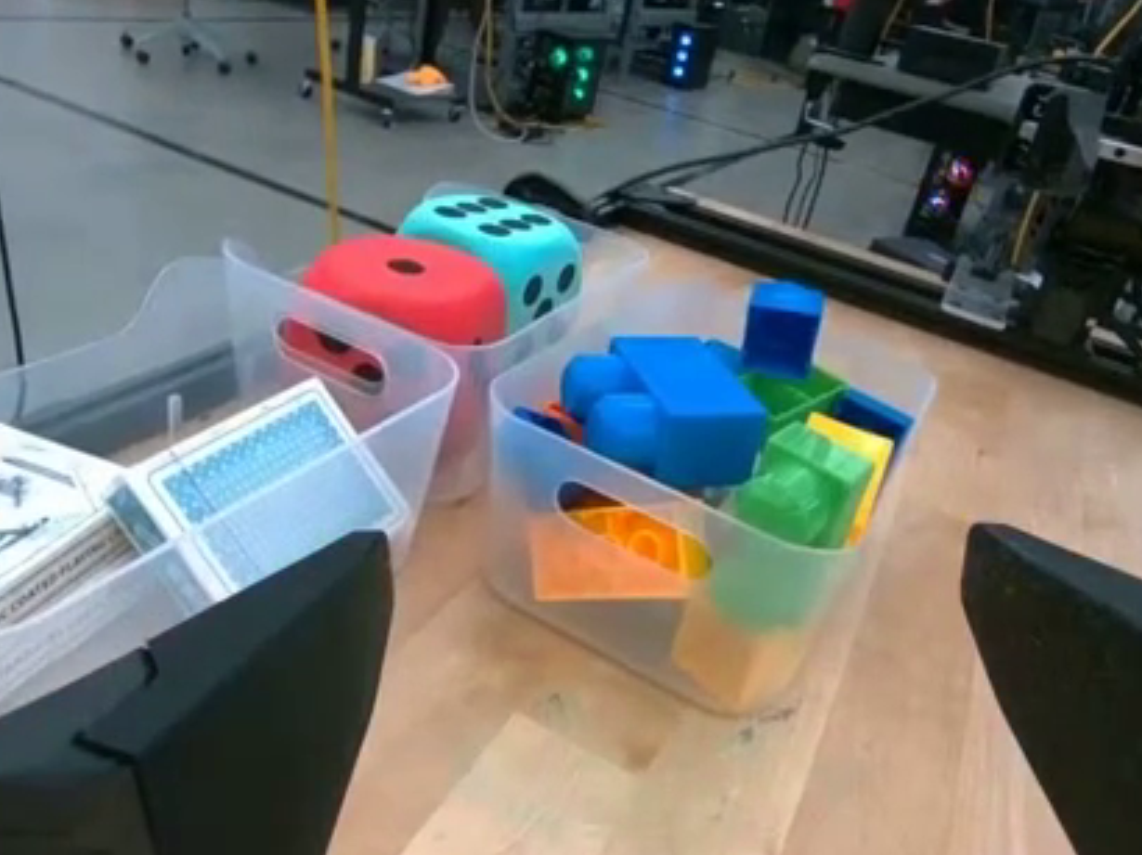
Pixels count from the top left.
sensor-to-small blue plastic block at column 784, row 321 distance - 37.2 cm
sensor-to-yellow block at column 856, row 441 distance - 33.8 cm
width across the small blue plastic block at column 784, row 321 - 2.8 cm
